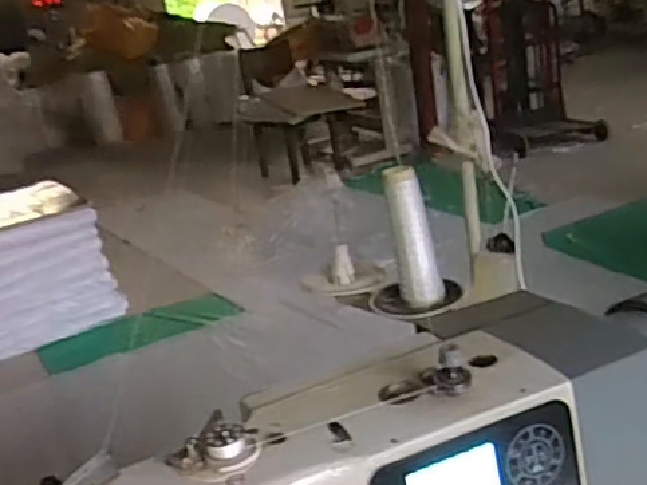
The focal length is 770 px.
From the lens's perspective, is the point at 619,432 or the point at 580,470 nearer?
the point at 580,470

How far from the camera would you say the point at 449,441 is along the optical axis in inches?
18.60

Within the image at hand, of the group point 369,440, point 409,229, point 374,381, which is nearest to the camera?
point 369,440

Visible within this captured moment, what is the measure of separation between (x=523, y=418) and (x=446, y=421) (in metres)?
0.05

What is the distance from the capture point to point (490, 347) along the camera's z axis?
1.836 ft

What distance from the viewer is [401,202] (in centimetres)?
91.4

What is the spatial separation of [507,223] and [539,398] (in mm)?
388

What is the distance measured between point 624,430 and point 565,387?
0.363 feet

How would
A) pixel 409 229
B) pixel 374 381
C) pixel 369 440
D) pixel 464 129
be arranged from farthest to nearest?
pixel 409 229
pixel 464 129
pixel 374 381
pixel 369 440

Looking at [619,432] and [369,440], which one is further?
[619,432]

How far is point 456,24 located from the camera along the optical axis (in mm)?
791

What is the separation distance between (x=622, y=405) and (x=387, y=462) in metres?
0.22

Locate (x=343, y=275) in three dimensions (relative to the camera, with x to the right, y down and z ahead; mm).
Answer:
(28, 45, 1058)

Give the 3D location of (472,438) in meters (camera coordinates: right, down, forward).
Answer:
(0.092, 0.122, 0.477)

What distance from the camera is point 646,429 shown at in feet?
1.86

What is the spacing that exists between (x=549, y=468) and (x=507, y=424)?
0.05 metres

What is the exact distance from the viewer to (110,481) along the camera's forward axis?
1.546 feet

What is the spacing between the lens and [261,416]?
50.9 centimetres

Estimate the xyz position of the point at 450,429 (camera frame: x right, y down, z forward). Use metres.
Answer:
(0.079, 0.116, 0.475)

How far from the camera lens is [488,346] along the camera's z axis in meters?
0.56

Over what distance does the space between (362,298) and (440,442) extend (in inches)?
23.02

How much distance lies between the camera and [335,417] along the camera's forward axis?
1.622 ft

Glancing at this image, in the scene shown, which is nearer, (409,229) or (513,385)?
(513,385)
